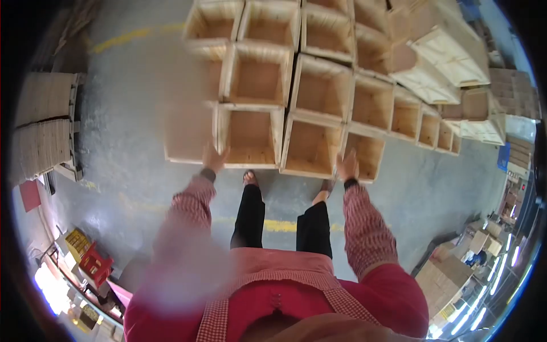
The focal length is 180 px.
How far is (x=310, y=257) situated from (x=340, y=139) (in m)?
0.480

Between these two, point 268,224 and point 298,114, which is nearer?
point 298,114

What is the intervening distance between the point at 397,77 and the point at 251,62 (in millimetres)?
707

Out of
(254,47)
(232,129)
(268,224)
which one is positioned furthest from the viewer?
(268,224)

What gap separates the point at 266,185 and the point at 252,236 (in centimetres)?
44.9

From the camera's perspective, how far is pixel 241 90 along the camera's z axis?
2.616 feet

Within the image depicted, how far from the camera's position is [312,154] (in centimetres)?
91.6

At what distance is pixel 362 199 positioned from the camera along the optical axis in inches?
16.58

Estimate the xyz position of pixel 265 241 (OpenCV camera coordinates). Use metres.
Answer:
(-0.105, 0.573, 1.199)

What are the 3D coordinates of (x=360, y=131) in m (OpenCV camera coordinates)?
(0.342, -0.138, 0.688)

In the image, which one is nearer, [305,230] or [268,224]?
[305,230]

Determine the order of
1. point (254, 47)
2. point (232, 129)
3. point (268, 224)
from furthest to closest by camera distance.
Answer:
point (268, 224)
point (232, 129)
point (254, 47)

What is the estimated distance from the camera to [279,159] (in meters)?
0.689

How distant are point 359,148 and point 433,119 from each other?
1.833 ft

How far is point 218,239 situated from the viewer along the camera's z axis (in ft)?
3.473

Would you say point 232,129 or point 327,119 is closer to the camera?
point 327,119

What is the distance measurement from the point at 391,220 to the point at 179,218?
5.982 ft

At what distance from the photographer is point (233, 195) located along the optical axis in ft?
3.470

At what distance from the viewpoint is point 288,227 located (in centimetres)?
120.6

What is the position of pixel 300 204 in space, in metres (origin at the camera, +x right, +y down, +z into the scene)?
(0.140, 0.285, 1.184)

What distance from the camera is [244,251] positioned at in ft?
1.910

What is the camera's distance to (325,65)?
2.131ft

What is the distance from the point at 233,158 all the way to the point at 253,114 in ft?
0.795
